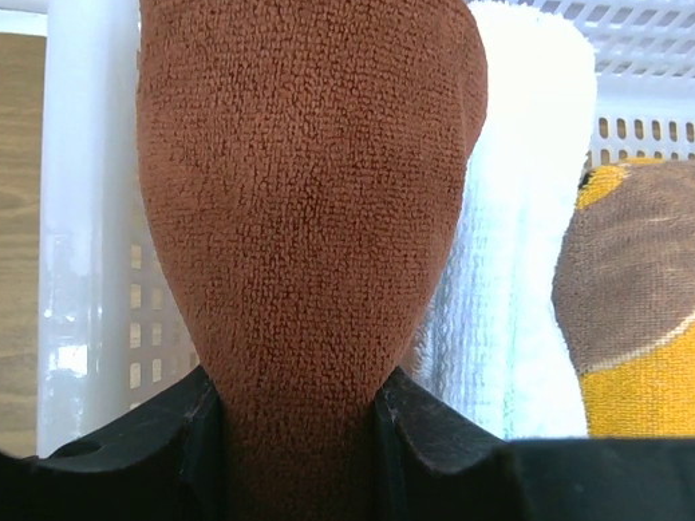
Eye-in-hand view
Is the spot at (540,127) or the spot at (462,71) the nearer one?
The spot at (462,71).

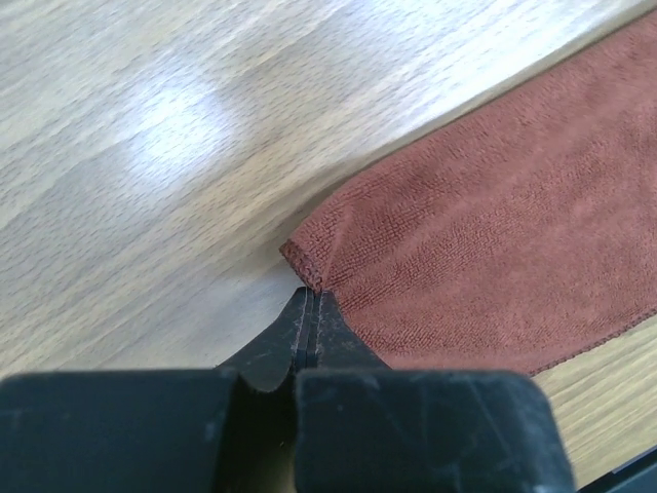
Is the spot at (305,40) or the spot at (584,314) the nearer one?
The spot at (305,40).

